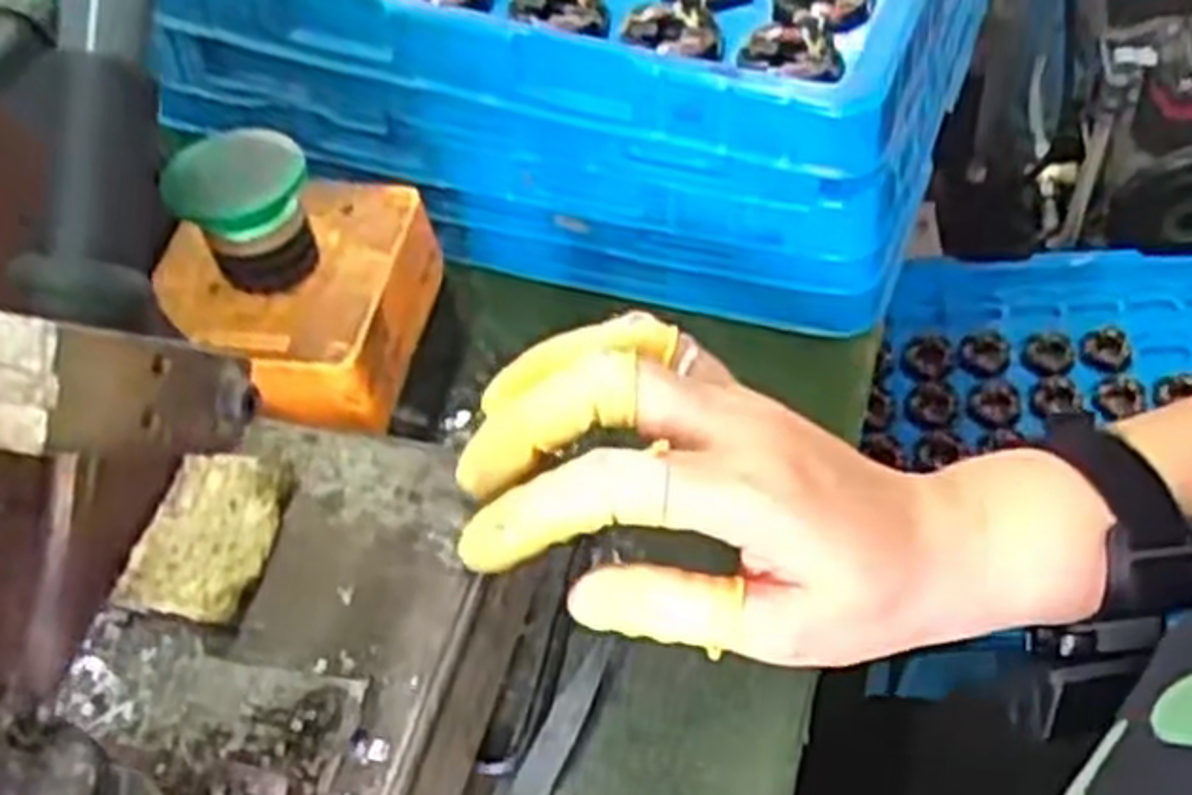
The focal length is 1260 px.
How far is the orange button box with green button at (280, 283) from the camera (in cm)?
37.0
